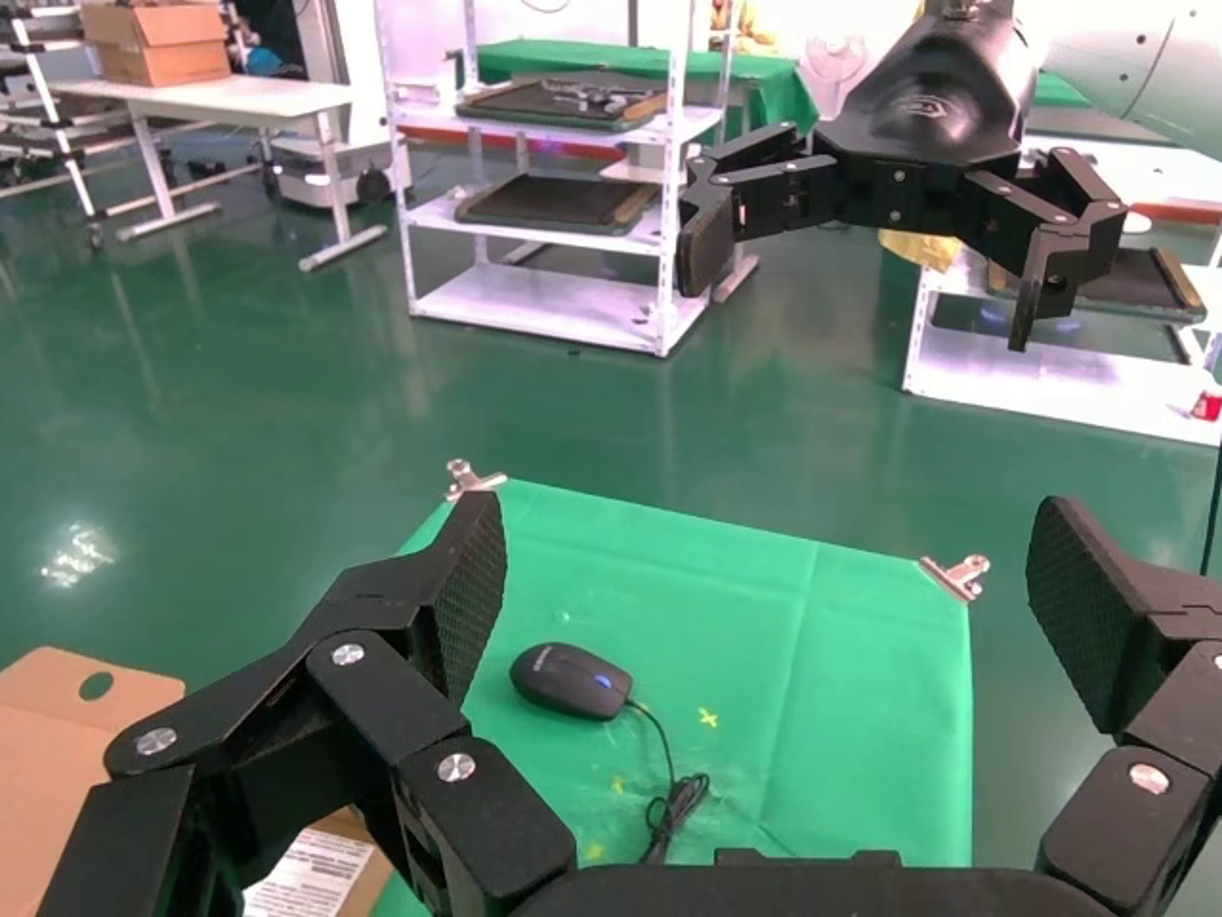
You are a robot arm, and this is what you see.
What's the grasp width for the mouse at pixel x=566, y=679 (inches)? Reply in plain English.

The mouse at pixel x=566, y=679 has a width of 2.0 in.

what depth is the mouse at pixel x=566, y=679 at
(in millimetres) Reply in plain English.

The range from the camera to the mouse at pixel x=566, y=679 is 683 mm.

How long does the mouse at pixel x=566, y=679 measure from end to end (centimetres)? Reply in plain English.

From one end to the other, the mouse at pixel x=566, y=679 is roughly 9.9 cm.

